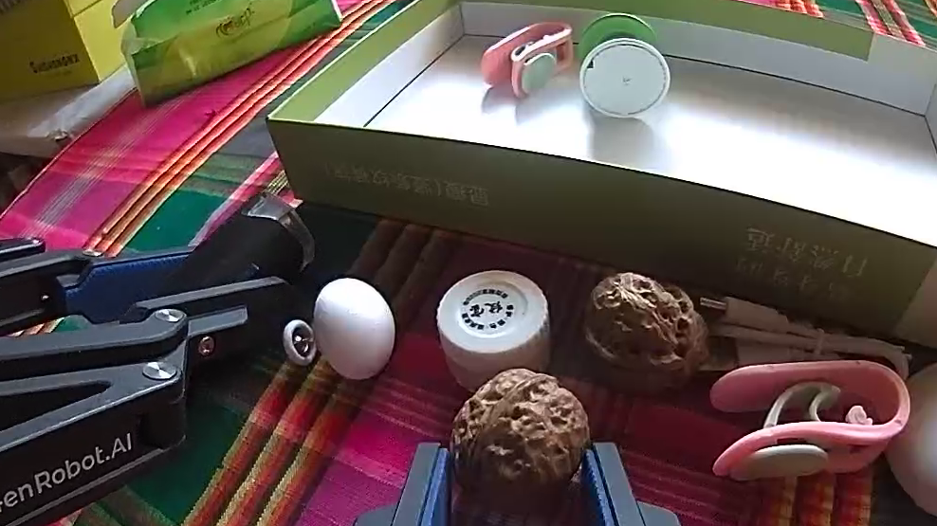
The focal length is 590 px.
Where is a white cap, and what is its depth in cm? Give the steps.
Pixel: (493, 326)
Edge pixels: (440, 342), (548, 309)
Size in the image = √((548 - 440)² + (342 - 309)²) = 113 px
Real size ≈ 2.6 cm
Depth = focal length × real size / size in the image = 590 × 2.6 / 113 = 13.6 cm
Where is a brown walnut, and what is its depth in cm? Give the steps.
Pixel: (520, 438)
Edge pixels: (471, 487), (569, 390)
Size in the image = √((569 - 471)² + (487 - 390)²) = 138 px
Real size ≈ 2.8 cm
Depth = focal length × real size / size in the image = 590 × 2.8 / 138 = 12.0 cm
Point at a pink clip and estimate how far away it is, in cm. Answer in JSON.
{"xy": [529, 54], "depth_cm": 22.5}
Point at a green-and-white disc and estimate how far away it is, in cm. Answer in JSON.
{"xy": [624, 73], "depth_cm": 20.0}
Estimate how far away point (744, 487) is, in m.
0.12
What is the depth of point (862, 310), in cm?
13.4
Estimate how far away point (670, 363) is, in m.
0.12
